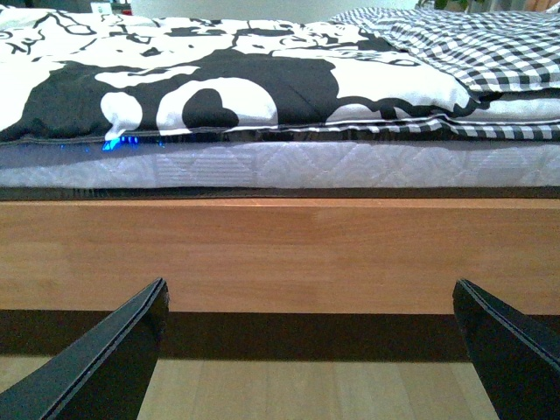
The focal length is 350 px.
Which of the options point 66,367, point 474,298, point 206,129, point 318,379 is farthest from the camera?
point 318,379

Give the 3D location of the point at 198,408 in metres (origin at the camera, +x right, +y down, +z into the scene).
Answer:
(-0.133, 0.315, 0.560)

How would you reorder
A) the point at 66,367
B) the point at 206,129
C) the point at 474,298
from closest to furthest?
the point at 66,367
the point at 474,298
the point at 206,129

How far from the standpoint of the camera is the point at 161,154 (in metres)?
0.36

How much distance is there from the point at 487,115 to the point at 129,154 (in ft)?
1.21

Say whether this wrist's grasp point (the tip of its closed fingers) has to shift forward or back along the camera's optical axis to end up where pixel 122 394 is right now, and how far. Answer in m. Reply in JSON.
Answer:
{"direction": "back", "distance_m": 0.024}

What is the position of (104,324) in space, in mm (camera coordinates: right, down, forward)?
(-39, 25, 77)

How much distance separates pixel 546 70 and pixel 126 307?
1.496 ft

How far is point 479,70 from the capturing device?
0.38 m

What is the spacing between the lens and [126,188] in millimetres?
372

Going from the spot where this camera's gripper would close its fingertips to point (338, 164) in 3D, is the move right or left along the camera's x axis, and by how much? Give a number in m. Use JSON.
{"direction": "right", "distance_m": 0.053}

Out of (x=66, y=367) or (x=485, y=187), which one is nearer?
(x=66, y=367)

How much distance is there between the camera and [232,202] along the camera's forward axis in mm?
362

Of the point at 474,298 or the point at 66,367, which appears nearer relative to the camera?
the point at 66,367

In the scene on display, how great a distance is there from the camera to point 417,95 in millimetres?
353

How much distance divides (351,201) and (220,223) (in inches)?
5.54

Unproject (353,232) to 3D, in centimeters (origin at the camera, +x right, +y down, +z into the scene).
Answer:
(7.8, 2.0, 37.6)

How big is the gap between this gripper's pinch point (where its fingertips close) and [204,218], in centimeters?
27.7

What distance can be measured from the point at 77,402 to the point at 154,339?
0.03 metres

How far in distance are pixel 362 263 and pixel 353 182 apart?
95 mm

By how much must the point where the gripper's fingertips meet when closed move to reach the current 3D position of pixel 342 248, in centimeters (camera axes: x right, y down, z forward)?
(6.1, 1.5, 28.6)

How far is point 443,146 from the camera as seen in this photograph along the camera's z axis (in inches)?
14.35

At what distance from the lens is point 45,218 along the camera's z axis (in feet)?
1.19

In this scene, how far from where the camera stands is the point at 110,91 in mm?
353

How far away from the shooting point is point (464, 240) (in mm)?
382

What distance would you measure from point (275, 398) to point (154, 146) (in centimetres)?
45.6
